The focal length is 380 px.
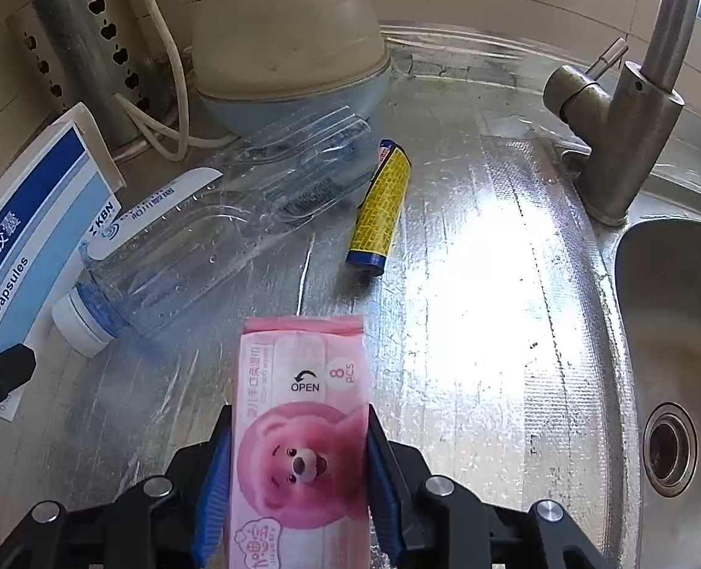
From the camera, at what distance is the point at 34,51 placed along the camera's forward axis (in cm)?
16.4

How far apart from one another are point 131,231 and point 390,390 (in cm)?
13.3

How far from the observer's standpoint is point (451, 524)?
0.063 meters

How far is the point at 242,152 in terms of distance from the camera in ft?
0.539

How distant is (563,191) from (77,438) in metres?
0.322

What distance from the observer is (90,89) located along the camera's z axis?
211 mm

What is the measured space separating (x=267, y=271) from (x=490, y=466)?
0.464 feet

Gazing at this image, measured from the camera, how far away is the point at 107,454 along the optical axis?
5.32 inches

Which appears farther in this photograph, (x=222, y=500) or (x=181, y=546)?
(x=222, y=500)

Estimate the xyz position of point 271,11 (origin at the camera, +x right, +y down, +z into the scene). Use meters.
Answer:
(-0.037, -0.162, 0.175)

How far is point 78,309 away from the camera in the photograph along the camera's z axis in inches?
5.21

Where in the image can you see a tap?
(622, 119)

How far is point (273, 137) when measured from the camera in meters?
0.170

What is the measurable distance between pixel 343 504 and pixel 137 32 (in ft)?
1.116

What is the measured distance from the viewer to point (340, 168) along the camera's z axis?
0.598 feet

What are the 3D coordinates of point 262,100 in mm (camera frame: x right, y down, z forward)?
(-48, -111, 202)

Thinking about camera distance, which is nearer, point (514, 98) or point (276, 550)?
point (276, 550)

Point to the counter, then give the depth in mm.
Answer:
[460,366], 160 mm

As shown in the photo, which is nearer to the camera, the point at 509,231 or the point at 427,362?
the point at 427,362
